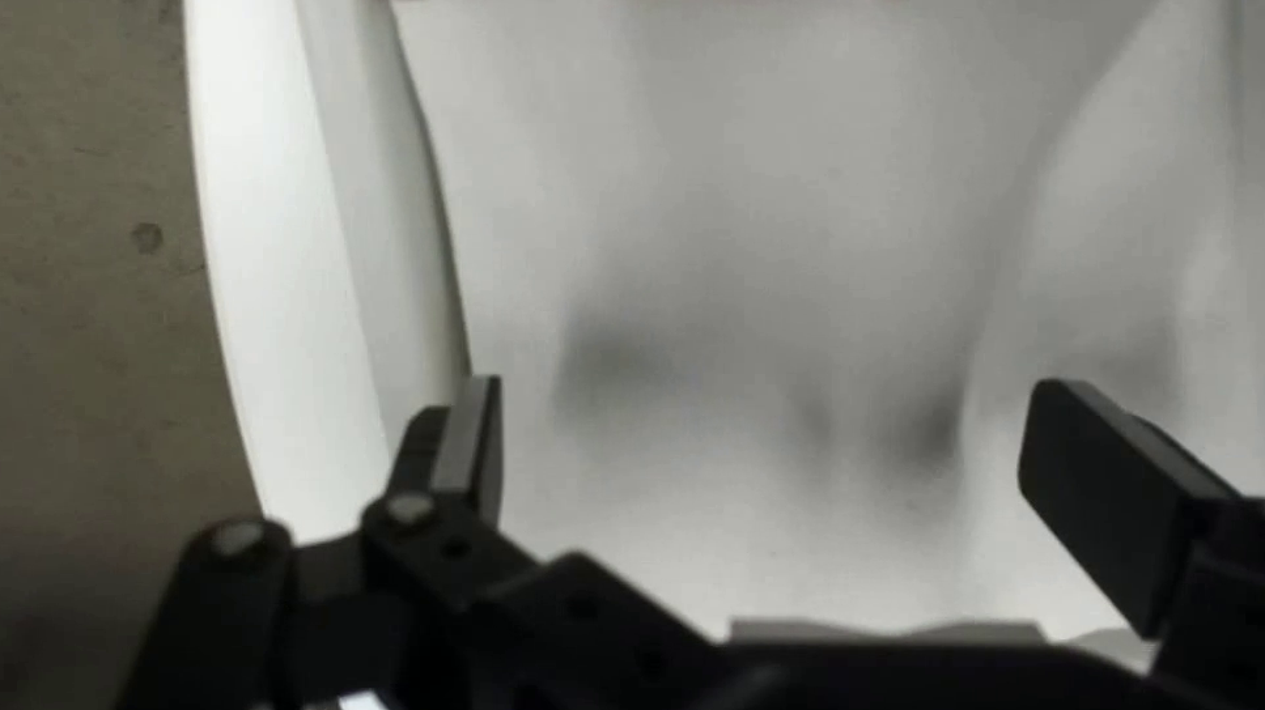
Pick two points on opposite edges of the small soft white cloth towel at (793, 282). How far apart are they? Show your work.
Real size ≈ 14.5 cm
Edges: (463, 300), (1236, 260)
Size in pixels = √((1236 − 463)² + (300 − 260)²) = 774 px
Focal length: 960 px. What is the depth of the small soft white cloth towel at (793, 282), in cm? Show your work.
Depth = focal length × real size / size in pixels = 960 × 14.5 / 774 = 18.0 cm
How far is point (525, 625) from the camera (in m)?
0.089
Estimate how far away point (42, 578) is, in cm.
132.2
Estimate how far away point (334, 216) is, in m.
0.211
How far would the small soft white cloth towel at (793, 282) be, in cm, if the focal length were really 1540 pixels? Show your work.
Depth = focal length × real size / size in pixels = 1540 × 14.5 / 774 = 28.9 cm
